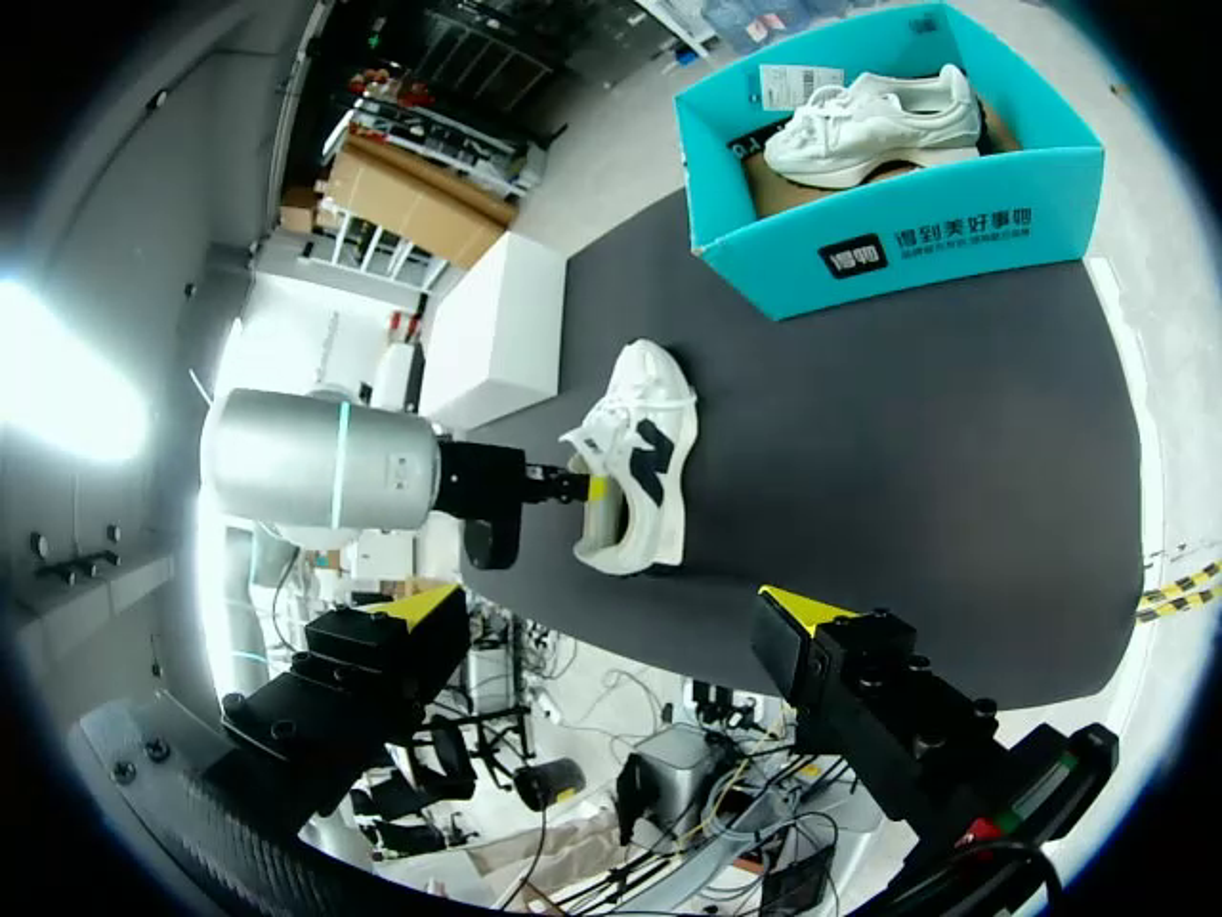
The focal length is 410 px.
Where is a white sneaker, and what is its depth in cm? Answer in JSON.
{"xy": [634, 440], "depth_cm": 45.1}
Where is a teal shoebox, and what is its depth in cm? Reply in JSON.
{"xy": [825, 234], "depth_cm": 25.8}
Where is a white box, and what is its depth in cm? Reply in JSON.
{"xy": [493, 344], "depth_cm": 62.0}
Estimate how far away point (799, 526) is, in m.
0.370
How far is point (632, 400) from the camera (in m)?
0.466
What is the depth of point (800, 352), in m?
0.391
